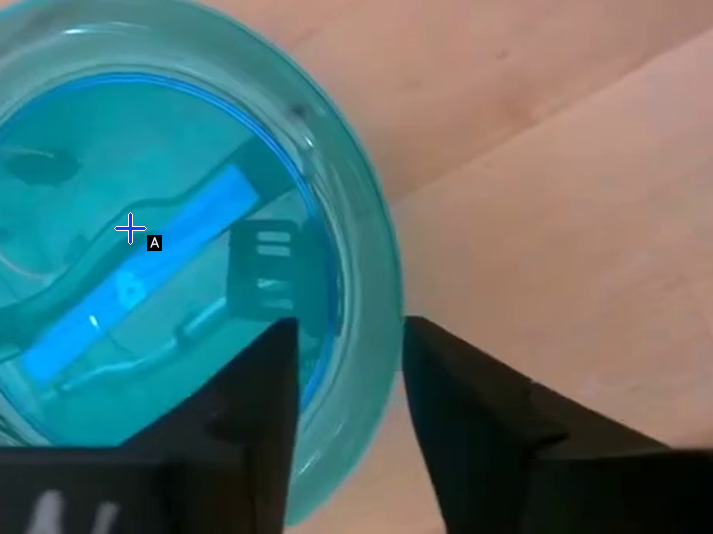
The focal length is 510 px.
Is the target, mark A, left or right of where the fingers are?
Left
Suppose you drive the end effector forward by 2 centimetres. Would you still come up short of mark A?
Yes
